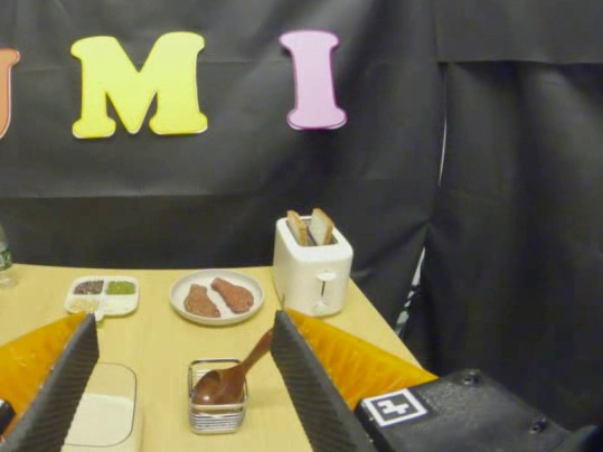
Prompt: Of the spot at pixel <423, 148> and the spot at pixel <110, 267>, which is a longer way from the camera?
Response: the spot at pixel <423, 148>

Prompt: Less than 50 centimeters between the lens and the spot at pixel <380, 31>? Yes or no?
Response: no

Prompt: In this picture, how far from the camera is the spoon at <235, 376>?
Response: about 41.6 centimeters

